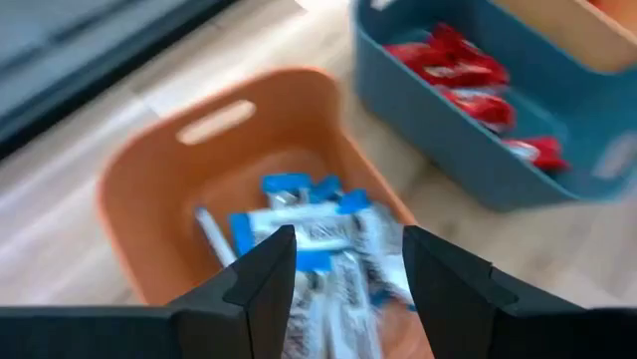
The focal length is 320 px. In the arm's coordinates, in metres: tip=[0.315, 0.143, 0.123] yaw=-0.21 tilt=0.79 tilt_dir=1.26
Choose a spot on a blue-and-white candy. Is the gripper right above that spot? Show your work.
Blue-and-white candy: at (310, 224)
Spot straight below the gripper: (322, 280)
Offset right in the image ~ -0.008 m
Offset up in the image ~ 0.033 m
Image right, in the arm's axes = (cos(yaw), sin(yaw)) = (cos(-0.21), sin(-0.21)) = (0.978, -0.208)
Image up, in the arm's axes = (-sin(yaw), cos(yaw)) = (0.208, 0.978)
Move = offset right * image right + offset up * image up = -0.008 * (0.978, -0.208) + 0.033 * (0.208, 0.978) = (-0.001, 0.034) m
Goal = tip + move = (0.315, 0.143) + (-0.001, 0.034) = (0.314, 0.177) m
Distance to move = sqrt((-0.001)**2 + 0.034**2) = 0.034 m
Lined up (within 0.02 m)? 0.034 >= 0.02, so no
